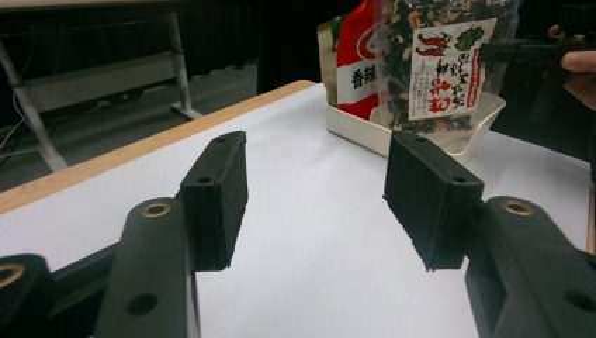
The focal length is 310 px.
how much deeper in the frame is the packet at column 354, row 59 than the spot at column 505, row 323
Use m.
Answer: From the camera, the packet at column 354, row 59 is more distant than the spot at column 505, row 323 by 0.379 meters.
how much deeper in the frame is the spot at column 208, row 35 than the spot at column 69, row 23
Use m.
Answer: From the camera, the spot at column 208, row 35 is more distant than the spot at column 69, row 23 by 0.791 meters.
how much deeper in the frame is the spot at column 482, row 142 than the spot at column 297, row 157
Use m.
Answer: From the camera, the spot at column 482, row 142 is more distant than the spot at column 297, row 157 by 0.069 meters.
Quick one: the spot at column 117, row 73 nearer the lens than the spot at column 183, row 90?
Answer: Yes
